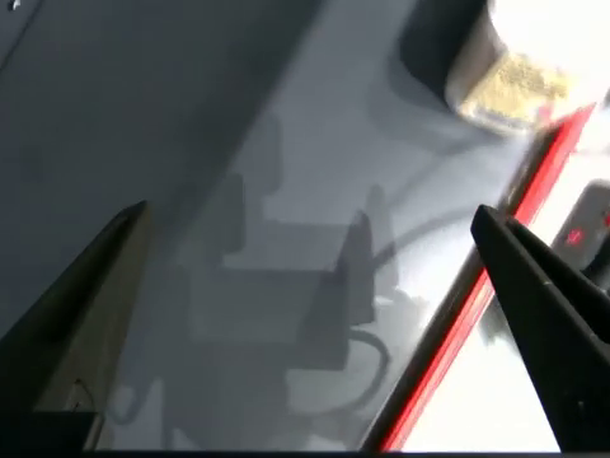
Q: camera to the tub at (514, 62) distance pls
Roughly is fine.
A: Looks like 15 centimeters.
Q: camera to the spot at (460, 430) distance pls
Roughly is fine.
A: Looks like 21 centimeters.
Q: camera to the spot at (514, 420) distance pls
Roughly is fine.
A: Looks like 21 centimeters.
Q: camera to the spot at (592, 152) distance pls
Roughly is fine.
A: Looks like 21 centimeters.
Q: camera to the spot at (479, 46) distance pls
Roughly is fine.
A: Looks like 16 centimeters.
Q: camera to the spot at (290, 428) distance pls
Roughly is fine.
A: Looks like 20 centimeters.
